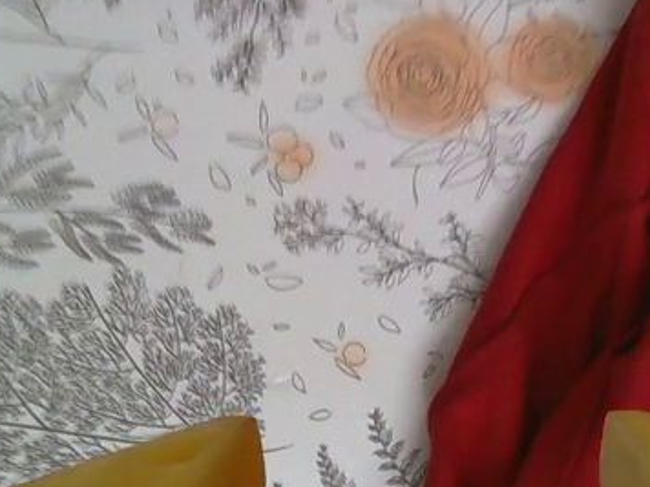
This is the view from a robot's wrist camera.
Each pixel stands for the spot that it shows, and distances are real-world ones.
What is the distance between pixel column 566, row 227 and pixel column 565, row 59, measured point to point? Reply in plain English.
Somewhere around 5.7 cm.
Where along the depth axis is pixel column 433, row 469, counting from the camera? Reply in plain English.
Roughly 21.8 cm from the viewpoint.
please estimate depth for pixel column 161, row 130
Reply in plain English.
23.1 cm.
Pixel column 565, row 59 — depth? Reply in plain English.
It's about 22.6 cm away.
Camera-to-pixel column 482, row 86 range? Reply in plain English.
I'd say 22.7 cm.
